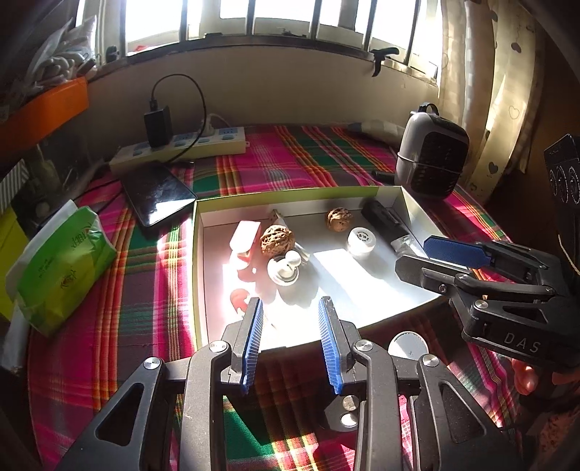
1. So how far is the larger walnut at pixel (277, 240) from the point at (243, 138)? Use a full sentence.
The distance separating the larger walnut at pixel (277, 240) and the point at (243, 138) is roughly 9.4 in.
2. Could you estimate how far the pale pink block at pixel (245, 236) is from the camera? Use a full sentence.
Looking through the camera, the pale pink block at pixel (245, 236) is about 7.4 in away.
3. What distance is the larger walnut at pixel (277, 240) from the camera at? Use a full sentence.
The larger walnut at pixel (277, 240) is at a depth of 7.1 in.
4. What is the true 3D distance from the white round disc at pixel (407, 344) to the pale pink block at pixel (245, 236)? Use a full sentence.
The direct distance between the white round disc at pixel (407, 344) and the pale pink block at pixel (245, 236) works out to 6.0 in.
